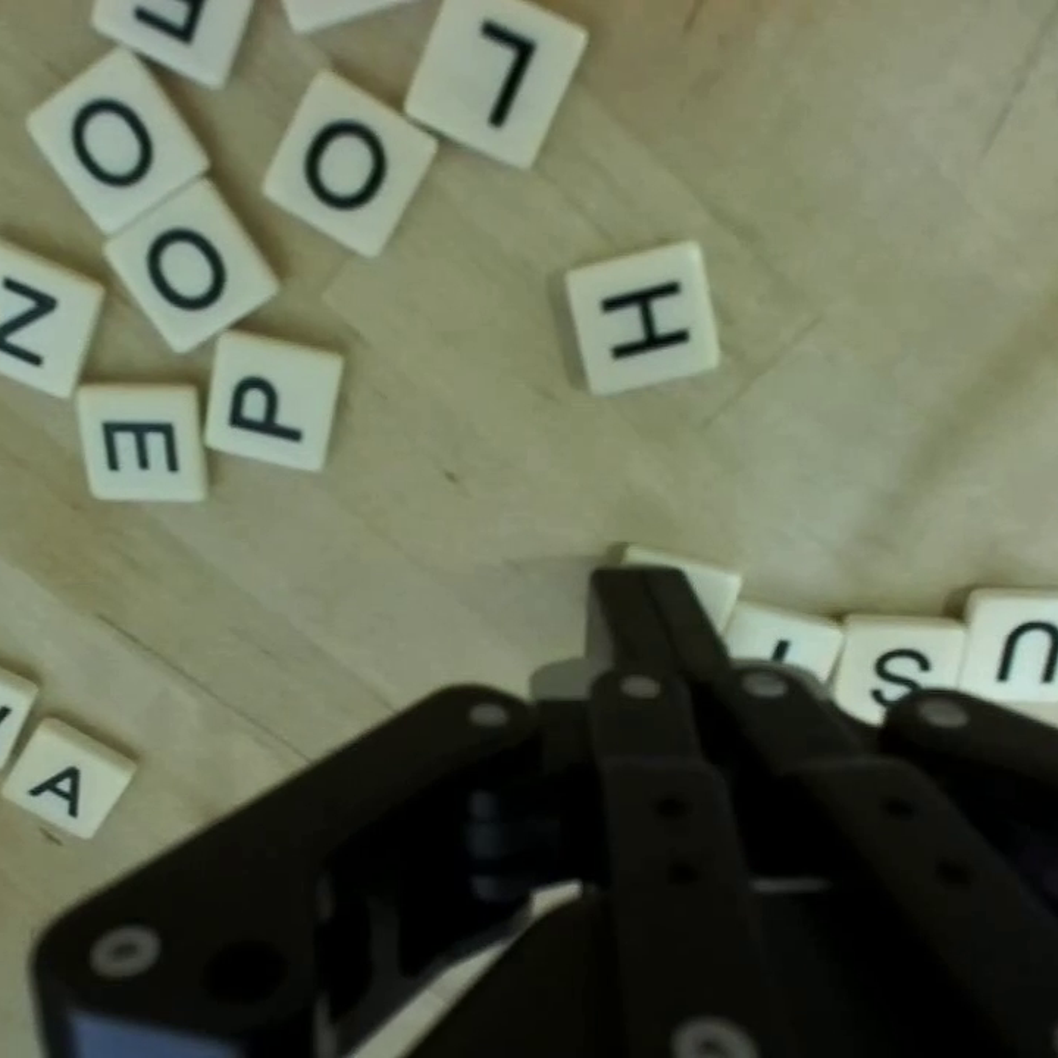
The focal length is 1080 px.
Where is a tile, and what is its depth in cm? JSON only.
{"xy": [354, 152], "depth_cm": 14.6}
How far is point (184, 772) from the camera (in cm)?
19.8
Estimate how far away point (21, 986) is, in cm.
8.0
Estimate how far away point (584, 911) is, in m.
0.09
